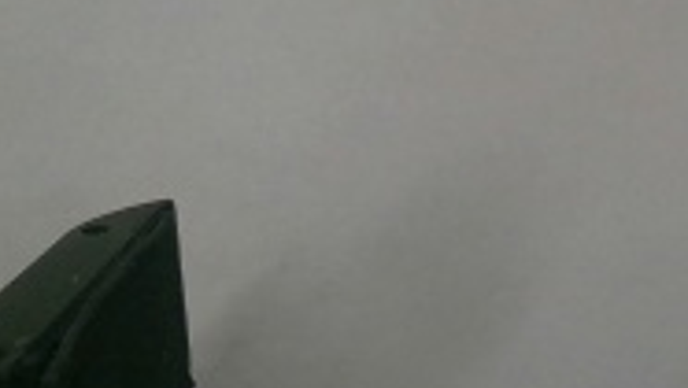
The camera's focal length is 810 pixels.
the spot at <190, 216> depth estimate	13.6 cm
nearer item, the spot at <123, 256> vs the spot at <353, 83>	the spot at <123, 256>
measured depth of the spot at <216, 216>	13.6 cm
